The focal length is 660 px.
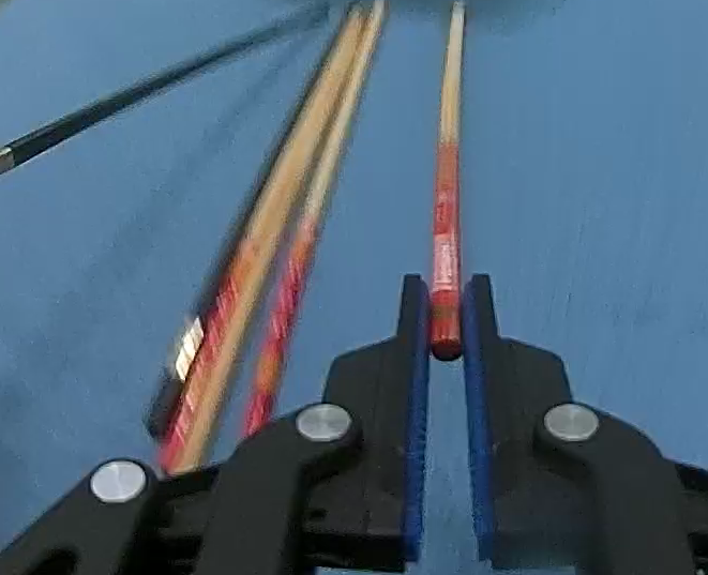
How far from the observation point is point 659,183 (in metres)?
0.219

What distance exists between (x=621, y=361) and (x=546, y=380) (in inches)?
4.25

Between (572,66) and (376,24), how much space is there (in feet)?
0.324

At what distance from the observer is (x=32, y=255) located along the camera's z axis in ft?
0.835

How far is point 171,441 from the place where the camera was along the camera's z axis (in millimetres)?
192

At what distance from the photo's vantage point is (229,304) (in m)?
0.218

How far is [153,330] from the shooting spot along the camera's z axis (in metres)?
0.223

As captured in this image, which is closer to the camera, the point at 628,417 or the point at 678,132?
the point at 628,417

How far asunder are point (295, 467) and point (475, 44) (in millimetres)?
256

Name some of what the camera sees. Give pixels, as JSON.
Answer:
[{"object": "red-handled wooden chopstick", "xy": [448, 144]}]

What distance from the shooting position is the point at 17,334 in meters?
0.231

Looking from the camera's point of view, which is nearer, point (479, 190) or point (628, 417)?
point (628, 417)

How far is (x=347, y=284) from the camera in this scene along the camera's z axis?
0.220 metres

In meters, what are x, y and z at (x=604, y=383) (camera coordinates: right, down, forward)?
(0.071, 0.031, 0.182)

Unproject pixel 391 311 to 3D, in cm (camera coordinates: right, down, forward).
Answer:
(1.2, 0.8, 21.1)

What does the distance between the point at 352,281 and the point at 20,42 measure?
1.000 feet

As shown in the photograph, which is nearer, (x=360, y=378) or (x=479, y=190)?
(x=360, y=378)

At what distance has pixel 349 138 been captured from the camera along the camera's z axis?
0.854ft
